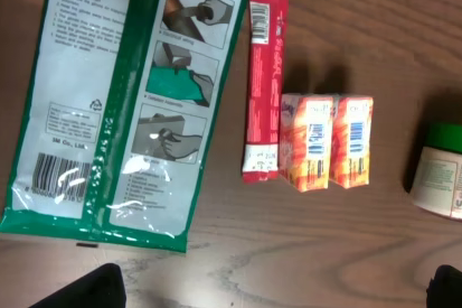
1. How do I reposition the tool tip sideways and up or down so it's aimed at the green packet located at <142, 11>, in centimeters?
Left 9.4 centimetres / up 5.1 centimetres.
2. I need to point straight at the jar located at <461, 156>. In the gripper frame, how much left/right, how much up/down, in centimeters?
Right 16.7 centimetres / down 6.9 centimetres.
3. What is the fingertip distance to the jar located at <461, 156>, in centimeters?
Approx. 28.5 centimetres.
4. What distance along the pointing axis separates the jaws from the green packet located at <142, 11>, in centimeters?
Approx. 20.8 centimetres.
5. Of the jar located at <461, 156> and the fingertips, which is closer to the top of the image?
The jar located at <461, 156>.
